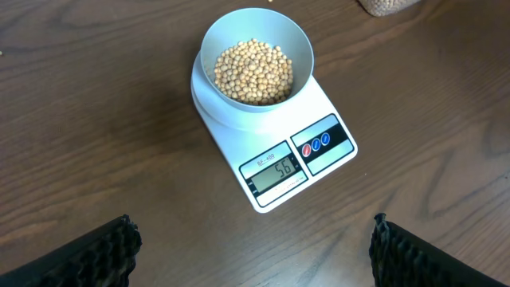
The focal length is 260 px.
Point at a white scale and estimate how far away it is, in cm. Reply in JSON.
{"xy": [285, 144], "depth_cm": 31.2}
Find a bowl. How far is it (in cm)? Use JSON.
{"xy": [250, 23], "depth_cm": 30.0}
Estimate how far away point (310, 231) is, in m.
0.308
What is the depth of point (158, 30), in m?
0.360
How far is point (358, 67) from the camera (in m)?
0.376
